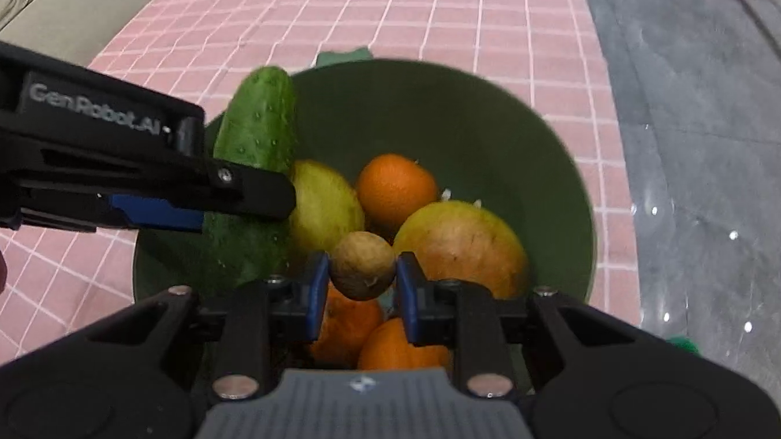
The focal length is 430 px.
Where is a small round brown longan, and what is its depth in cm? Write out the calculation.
Pixel: (362, 259)
Edge pixels: (363, 231), (363, 300)
Size in pixels = 300 - 231 = 69 px
True size ≈ 2.4 cm
Distance = focal length × true size / size in pixels = 430 × 2.4 / 69 = 15.0 cm
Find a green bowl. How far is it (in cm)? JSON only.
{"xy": [484, 144], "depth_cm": 21.7}
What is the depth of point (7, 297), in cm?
25.4
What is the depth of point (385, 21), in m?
0.397
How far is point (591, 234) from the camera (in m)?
0.145
